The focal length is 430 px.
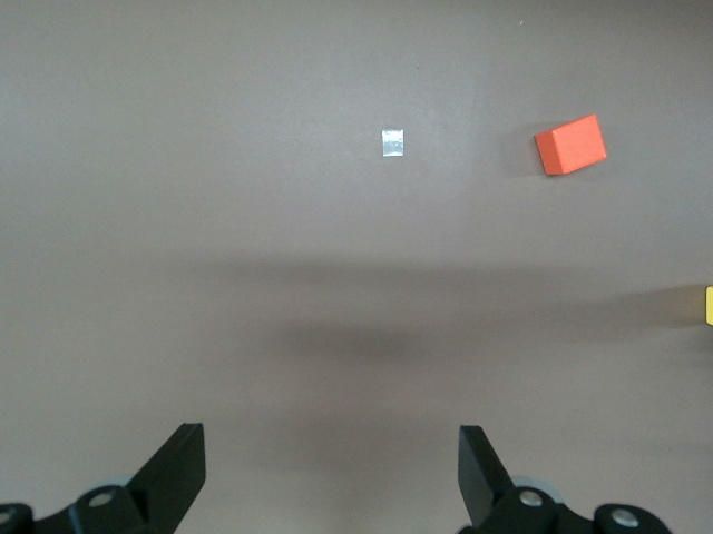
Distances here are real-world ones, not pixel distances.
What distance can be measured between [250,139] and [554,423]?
1.759 ft

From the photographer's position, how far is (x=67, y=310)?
549mm

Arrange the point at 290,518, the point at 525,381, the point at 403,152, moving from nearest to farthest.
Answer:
1. the point at 403,152
2. the point at 525,381
3. the point at 290,518

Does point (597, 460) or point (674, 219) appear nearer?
point (674, 219)

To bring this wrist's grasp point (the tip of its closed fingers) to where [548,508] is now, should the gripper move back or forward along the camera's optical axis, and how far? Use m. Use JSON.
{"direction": "back", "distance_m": 0.064}

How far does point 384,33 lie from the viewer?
483 millimetres

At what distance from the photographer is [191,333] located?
0.554m

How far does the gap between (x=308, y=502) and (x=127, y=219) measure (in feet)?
1.473

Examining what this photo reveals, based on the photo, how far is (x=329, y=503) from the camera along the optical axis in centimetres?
60.3

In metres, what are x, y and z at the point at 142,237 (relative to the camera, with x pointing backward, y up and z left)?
(-0.530, 0.042, 0.269)

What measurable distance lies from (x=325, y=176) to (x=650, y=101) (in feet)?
1.271

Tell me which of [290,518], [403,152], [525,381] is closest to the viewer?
[403,152]

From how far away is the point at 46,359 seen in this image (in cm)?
56.2

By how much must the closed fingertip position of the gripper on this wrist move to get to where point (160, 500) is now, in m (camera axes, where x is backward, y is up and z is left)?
(0.046, -0.001, 0.045)

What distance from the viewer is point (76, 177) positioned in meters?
0.516

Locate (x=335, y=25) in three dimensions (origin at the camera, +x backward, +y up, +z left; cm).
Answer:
(-48.2, 27.8, 2.7)

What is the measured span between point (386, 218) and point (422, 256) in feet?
0.214

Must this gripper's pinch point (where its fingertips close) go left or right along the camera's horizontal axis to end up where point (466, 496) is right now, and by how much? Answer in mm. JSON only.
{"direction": "right", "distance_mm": 44}

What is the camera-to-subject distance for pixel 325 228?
52.7 centimetres

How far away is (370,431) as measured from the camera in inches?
22.87

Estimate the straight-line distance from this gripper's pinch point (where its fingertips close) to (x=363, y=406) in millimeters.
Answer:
426

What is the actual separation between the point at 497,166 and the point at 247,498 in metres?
0.556

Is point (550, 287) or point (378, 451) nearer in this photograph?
point (550, 287)

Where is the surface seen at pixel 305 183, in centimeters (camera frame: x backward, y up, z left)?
(-51.7, 10.6, 6.5)

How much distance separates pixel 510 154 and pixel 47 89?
0.545 meters

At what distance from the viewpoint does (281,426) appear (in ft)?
1.903

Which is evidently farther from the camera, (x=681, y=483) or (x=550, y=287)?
(x=681, y=483)
